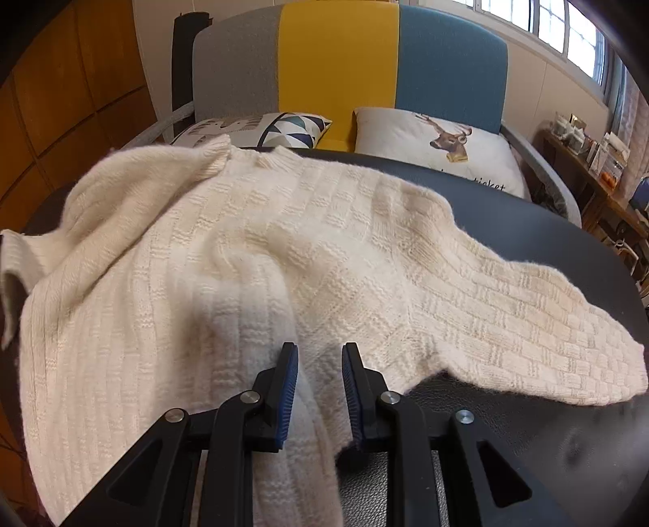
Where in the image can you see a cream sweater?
(252, 276)

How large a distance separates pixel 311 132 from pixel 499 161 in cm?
52.6

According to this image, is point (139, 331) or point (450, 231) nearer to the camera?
point (139, 331)

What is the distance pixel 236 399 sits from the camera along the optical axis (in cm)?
7.7

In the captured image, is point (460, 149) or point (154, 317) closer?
point (154, 317)

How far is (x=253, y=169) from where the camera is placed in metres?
0.241

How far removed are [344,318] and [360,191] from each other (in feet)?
0.467

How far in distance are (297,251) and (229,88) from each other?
87.1cm

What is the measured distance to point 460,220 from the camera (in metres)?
0.233

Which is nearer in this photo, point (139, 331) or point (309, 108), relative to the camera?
point (139, 331)

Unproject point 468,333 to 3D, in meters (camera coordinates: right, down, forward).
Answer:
(0.106, 0.035, 0.153)

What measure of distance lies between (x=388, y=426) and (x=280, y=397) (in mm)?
39

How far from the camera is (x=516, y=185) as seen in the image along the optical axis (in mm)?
458

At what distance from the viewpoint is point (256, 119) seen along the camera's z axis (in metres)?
0.602

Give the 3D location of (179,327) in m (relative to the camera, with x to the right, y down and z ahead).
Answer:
(-0.093, 0.029, 0.147)

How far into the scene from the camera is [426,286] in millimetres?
175

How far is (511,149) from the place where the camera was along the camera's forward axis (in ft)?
1.619

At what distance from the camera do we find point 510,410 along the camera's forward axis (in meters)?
0.120

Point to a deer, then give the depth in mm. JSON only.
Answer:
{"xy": [446, 142], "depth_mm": 492}

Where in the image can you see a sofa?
(337, 61)
